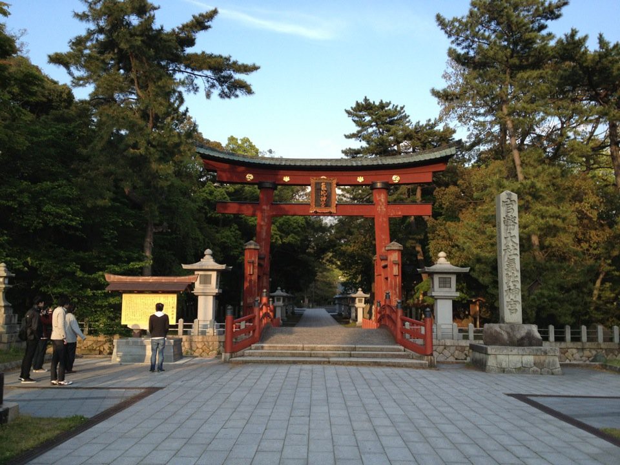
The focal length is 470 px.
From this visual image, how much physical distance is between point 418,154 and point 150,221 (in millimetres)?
11338

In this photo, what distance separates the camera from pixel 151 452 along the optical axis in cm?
466

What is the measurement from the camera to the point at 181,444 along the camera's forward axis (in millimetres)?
4945

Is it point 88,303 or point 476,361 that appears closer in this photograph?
point 476,361

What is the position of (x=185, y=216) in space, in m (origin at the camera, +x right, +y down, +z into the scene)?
(-5.06, -0.67, 19.06)

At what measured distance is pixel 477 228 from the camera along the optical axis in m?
19.9

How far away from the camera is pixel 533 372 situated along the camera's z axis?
1090 centimetres

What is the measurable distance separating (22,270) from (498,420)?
16152 mm

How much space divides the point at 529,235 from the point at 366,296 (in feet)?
34.6

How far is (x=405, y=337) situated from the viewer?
14242 millimetres

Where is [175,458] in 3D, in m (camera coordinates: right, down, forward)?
(-1.27, 2.15, 4.47)

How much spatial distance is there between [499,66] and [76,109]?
57.6ft

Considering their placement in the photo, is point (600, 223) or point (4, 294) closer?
point (4, 294)

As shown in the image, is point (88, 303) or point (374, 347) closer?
point (374, 347)

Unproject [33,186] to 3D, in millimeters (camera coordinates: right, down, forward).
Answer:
(-8864, -1483, 15102)

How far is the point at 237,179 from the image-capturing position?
20.3 meters

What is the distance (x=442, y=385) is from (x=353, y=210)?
39.9 ft

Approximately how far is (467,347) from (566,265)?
5.74m

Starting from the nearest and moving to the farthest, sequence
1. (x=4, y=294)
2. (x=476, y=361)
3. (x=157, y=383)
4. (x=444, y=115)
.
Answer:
(x=157, y=383) → (x=476, y=361) → (x=4, y=294) → (x=444, y=115)

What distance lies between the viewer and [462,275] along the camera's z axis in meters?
23.3

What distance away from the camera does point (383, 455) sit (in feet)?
15.2

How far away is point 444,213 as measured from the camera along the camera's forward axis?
26.5 m

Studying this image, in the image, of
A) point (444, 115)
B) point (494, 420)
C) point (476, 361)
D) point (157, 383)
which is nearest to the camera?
point (494, 420)
